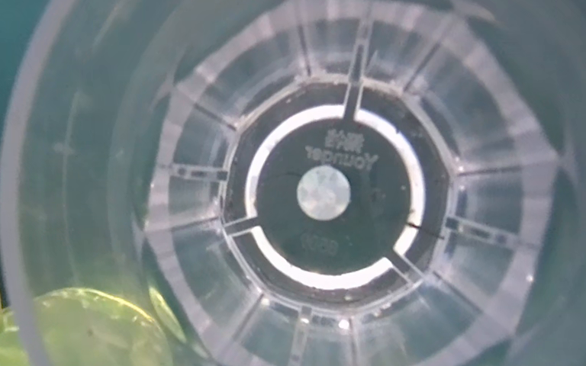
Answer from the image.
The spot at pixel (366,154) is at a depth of 0.145m.
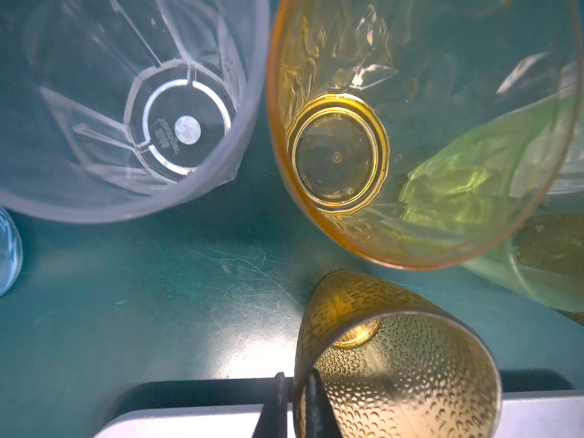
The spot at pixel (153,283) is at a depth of 0.145m.
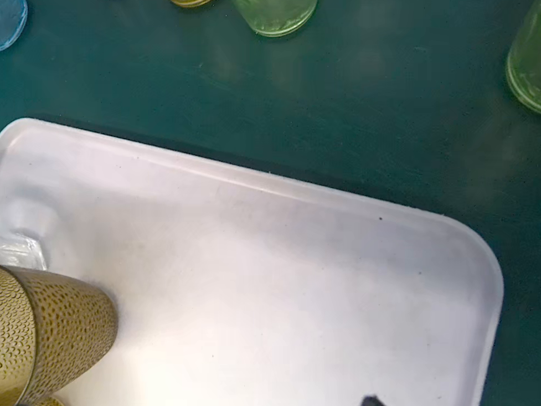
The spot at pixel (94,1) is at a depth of 0.317m.
